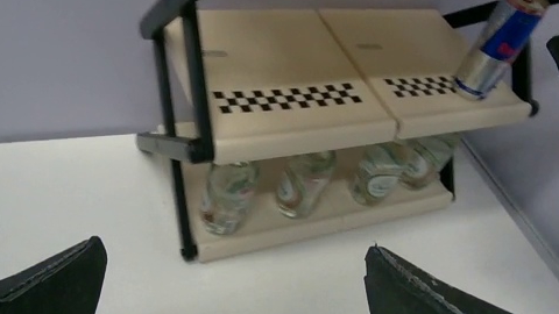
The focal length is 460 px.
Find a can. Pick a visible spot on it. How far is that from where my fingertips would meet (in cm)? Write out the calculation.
Where the fingertips would meet: at (234, 253), depth ≈ 14.9 cm
Can: at (518, 13), depth ≈ 52.1 cm
Forward = object depth − fingertip depth = 52.1 − 14.9 = 37.2 cm
Right of the fingertips ≈ 31.4 cm
Down from the fingertips ≈ -23.3 cm
Distance = √(forward² + right² + down²) = √(37.2² + 31.4² + (-23.3)²) = 54.0 cm
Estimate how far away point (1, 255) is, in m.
0.583
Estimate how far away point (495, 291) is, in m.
0.715
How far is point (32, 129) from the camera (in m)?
0.694
